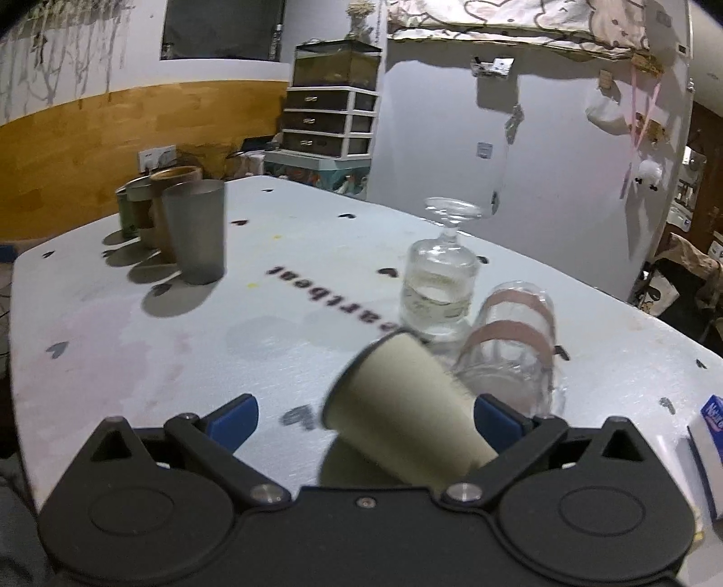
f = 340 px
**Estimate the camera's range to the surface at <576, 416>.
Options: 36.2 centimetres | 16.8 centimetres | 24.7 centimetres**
24.7 centimetres

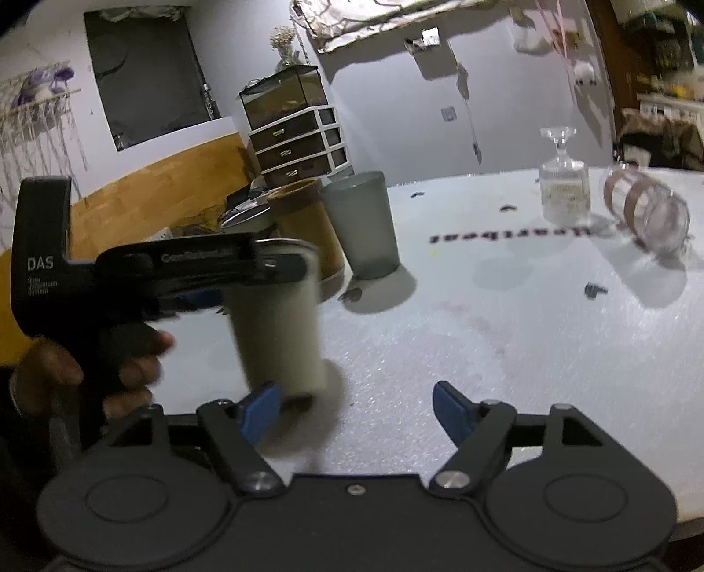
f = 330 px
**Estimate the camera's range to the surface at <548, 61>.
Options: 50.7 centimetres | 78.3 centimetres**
78.3 centimetres

